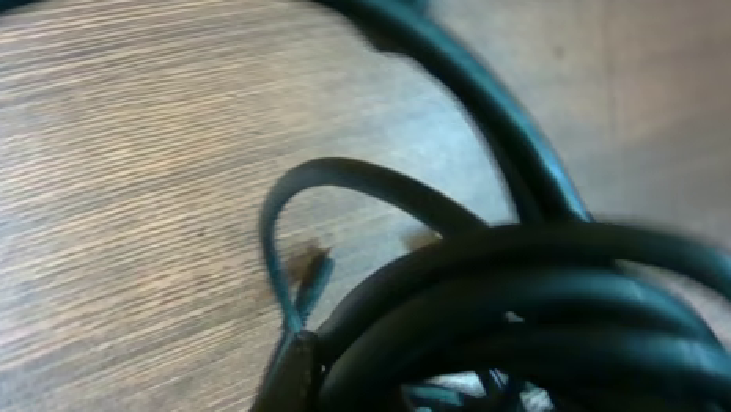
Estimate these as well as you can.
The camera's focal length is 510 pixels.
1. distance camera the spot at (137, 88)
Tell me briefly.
That's 8.2 inches.
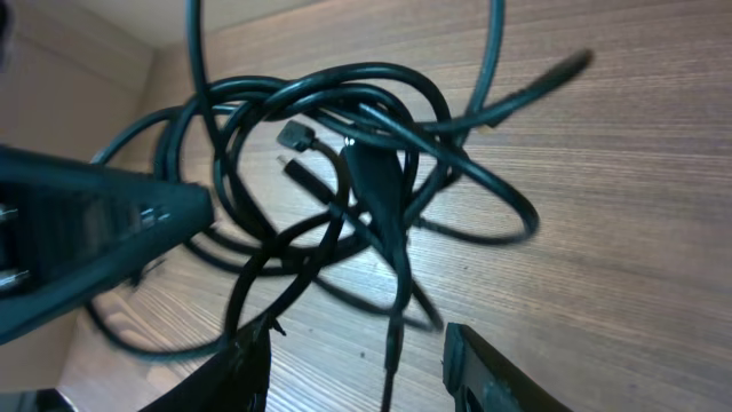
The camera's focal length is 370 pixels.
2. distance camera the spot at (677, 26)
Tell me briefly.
That's 12.1 inches.
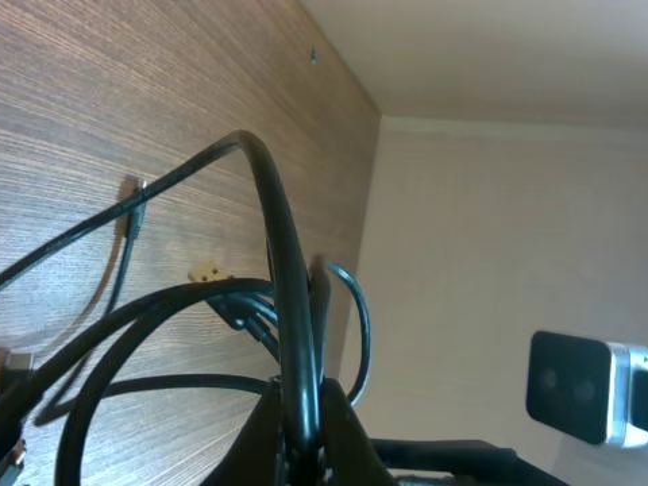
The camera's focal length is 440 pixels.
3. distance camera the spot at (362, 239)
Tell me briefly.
That's 34.7 inches.
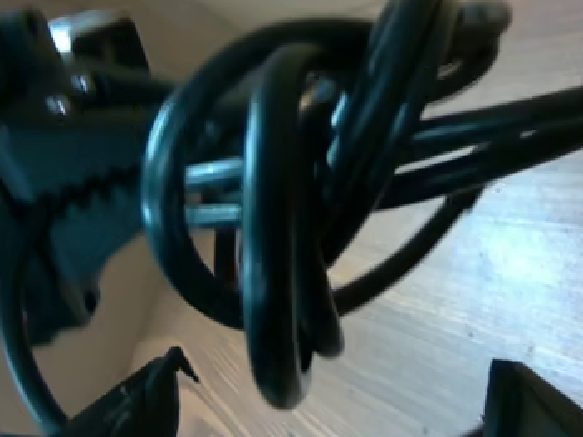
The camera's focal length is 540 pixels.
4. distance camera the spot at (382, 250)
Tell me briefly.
That's 22.1 inches.
